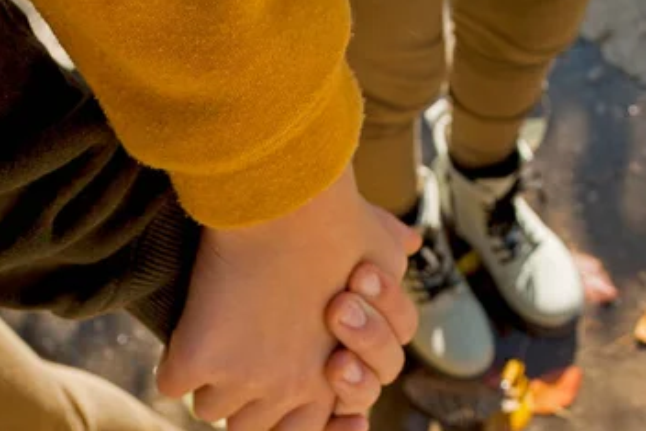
- In this image, which is closer: the point at 270,98 or the point at 492,175?
- The point at 270,98 is nearer.
- In this image, which is closer: the white sneaker at 509,237 or the point at 125,217?
- The point at 125,217 is nearer.
- Depth to the point at 296,96, please. [millimeters]
- Its depth is about 789 mm.
- How far is the point at 270,98 away from the white sneaker at 509,237, in millimeters?
- That's roughly 630 mm.
- Estimate, in the real 3D scene, the distance from the point at 125,217 to the point at 296,96. [millimeters]
- approx 126 mm
